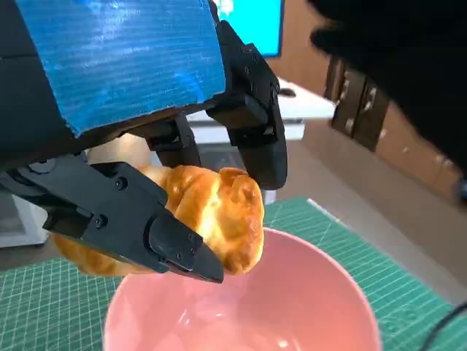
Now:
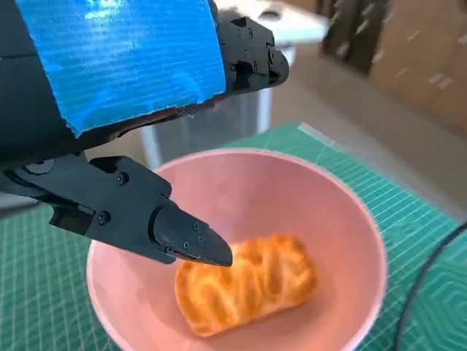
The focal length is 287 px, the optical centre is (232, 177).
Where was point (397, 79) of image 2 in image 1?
[401, 155]
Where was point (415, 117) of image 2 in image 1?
[420, 193]
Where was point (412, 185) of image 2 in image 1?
[419, 263]
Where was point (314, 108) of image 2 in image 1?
[321, 176]
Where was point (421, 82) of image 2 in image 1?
[425, 161]
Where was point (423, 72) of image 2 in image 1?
[426, 151]
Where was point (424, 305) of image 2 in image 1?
out of view
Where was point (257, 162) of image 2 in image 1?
[269, 238]
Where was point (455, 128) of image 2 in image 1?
[461, 208]
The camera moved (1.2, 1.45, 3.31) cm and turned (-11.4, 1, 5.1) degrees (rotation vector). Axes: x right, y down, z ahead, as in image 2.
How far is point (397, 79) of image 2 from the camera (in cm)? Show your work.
Match in image 1: (401, 155)
Lens distortion: small
Without the rotation = (401, 155) rotated by (11.4, -1, -5.1) degrees = (396, 81)
Disparity in y = 81 - 79 = 2 px, too small to triangulate
Depth ≈ 234.0 cm
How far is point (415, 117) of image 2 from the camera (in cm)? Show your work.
Match in image 1: (420, 193)
Lens distortion: small
Without the rotation = (420, 193) rotated by (11.4, -1, -5.1) degrees = (414, 119)
Disparity in y = 119 - 117 = 2 px, too small to triangulate
Depth ≈ 212.7 cm
